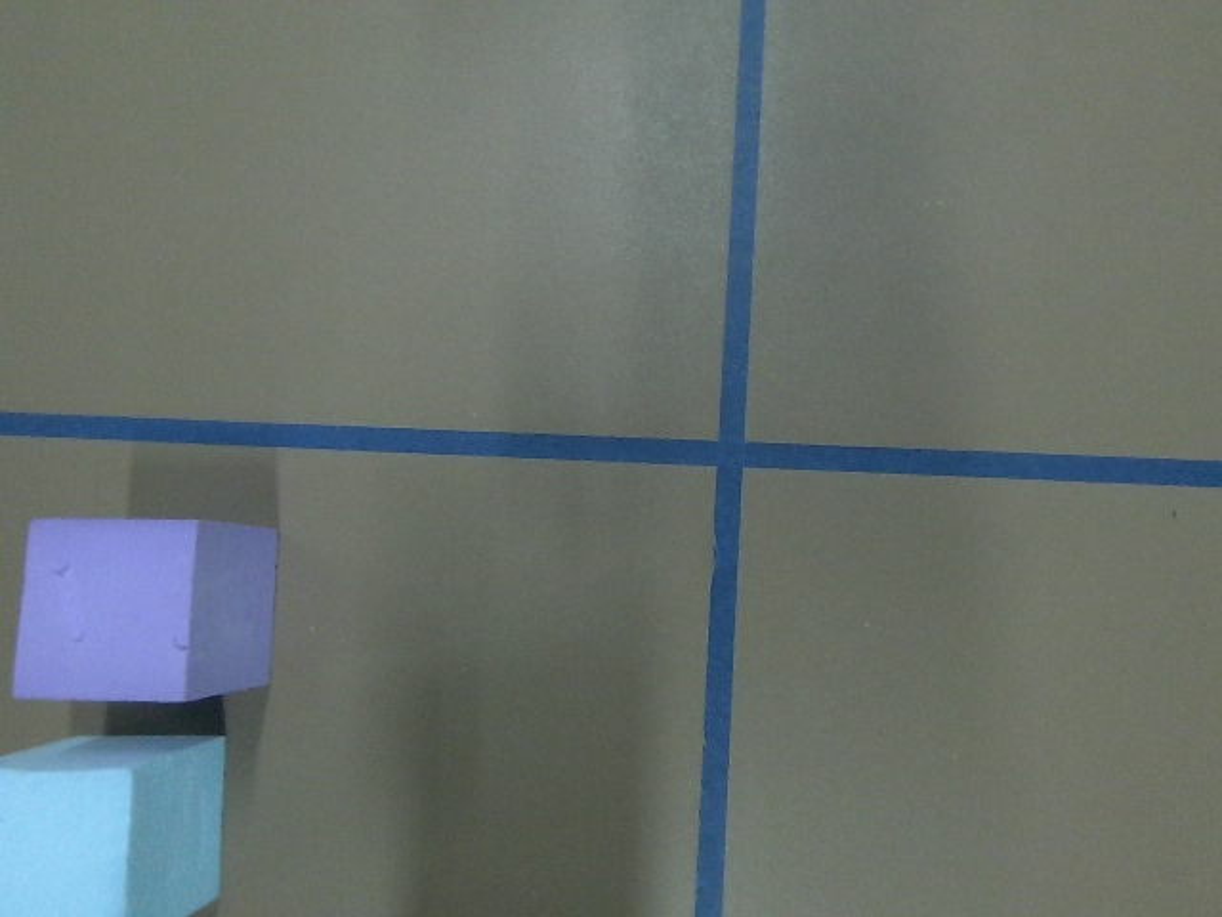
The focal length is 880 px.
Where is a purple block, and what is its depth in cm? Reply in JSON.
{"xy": [142, 610], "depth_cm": 29.6}
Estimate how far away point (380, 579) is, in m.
0.353
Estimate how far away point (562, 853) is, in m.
0.332
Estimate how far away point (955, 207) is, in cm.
35.5
